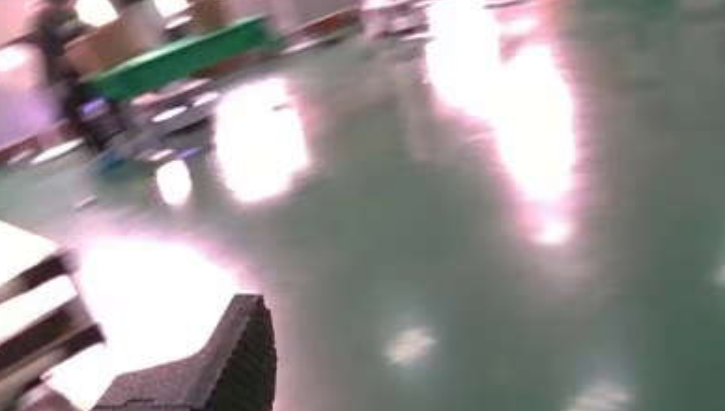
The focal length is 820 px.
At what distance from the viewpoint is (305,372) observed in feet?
7.731

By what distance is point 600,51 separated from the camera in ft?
13.946

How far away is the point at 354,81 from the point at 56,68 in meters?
1.761

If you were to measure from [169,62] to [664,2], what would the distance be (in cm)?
291.2

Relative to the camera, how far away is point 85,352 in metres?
1.201

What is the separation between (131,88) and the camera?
4881 millimetres

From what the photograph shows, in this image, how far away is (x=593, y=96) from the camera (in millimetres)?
3704

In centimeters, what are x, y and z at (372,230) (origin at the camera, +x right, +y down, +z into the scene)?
(4.7, 9.9, 310.3)

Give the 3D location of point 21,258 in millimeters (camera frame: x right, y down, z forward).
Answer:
(-507, 84, 1304)

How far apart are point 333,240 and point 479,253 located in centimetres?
65.6

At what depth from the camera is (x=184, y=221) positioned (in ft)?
12.504

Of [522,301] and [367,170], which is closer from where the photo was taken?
[522,301]

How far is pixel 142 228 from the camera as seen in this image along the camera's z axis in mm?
3871

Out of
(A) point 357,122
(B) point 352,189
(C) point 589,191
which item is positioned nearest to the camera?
(C) point 589,191

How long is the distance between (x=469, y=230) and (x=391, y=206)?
0.475 metres

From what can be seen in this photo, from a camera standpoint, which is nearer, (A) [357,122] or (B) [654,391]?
(B) [654,391]

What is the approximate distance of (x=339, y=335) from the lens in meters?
2.482

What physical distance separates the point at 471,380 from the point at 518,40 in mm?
3261

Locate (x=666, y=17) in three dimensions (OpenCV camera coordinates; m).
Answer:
(1.706, -1.058, 4.482)

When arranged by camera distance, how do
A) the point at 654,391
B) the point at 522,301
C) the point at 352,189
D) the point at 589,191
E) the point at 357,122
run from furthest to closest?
the point at 357,122 → the point at 352,189 → the point at 589,191 → the point at 522,301 → the point at 654,391

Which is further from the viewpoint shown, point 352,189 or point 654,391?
point 352,189

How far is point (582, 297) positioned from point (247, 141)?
109.31 inches

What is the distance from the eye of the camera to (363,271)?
110.57 inches
